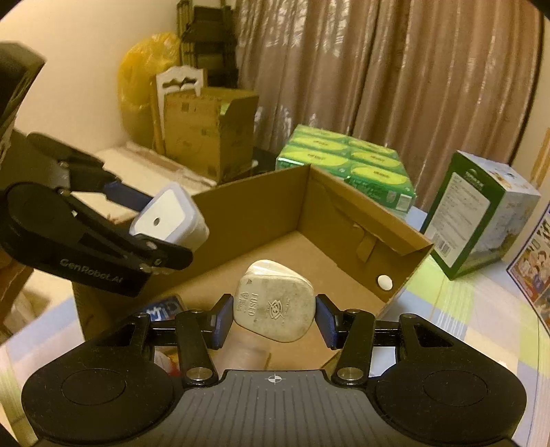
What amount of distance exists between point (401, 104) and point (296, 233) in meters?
1.127

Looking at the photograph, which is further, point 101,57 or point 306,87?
point 306,87

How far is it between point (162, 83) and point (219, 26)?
2.451ft

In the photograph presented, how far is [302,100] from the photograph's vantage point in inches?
56.91

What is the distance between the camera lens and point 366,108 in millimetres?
1157

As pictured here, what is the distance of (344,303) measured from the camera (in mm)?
340

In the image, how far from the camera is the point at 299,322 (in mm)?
132

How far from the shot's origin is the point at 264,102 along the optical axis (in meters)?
1.573

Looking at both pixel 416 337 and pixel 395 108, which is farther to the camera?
pixel 395 108

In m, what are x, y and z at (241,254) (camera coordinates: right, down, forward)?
(-0.049, 0.025, 0.382)

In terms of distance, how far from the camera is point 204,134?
1.030 meters

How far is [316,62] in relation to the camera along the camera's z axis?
4.034 ft

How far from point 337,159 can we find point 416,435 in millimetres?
485

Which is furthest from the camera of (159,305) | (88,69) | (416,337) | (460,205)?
(88,69)

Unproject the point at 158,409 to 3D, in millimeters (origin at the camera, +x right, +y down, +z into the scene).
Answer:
(-25, 37, 42)

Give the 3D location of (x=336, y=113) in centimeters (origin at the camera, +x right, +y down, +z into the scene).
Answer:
(36.5, -73.1, 136.4)

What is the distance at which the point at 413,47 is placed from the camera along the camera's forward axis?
2.880ft

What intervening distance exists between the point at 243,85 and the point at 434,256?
1.723m

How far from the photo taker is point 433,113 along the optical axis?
1.016 m

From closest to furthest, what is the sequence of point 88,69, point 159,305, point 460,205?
1. point 159,305
2. point 460,205
3. point 88,69

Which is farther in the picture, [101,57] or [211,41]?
[211,41]

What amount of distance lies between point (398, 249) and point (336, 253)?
11.1 centimetres

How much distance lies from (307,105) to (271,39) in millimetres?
530
